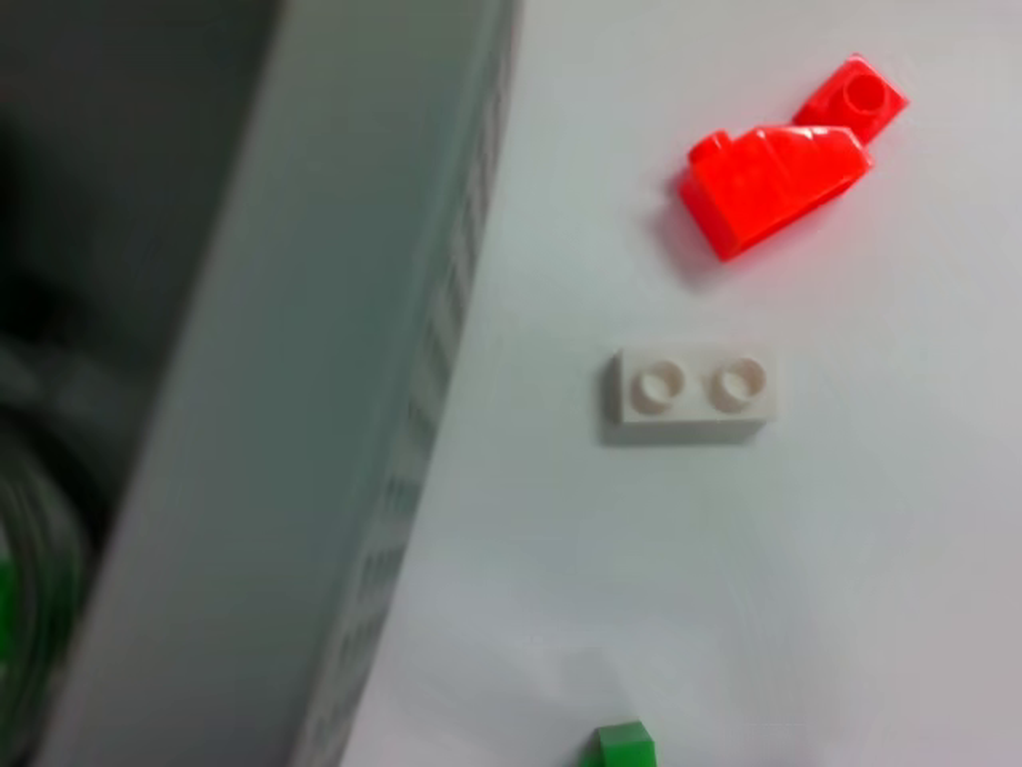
How wide is the red block at column 743, row 187, so I know how far to open the claw?
1. 100mm
2. 20mm
3. 58mm
4. 34mm

2. 20mm

Whats the length of the white block at column 673, row 382
1. 54mm
2. 31mm

2. 31mm

depth of the red block at column 743, row 187
1. 196mm
2. 324mm

1. 196mm

Report the depth value at the white block at column 673, row 382.
1. 381mm
2. 194mm
3. 98mm
4. 750mm

2. 194mm

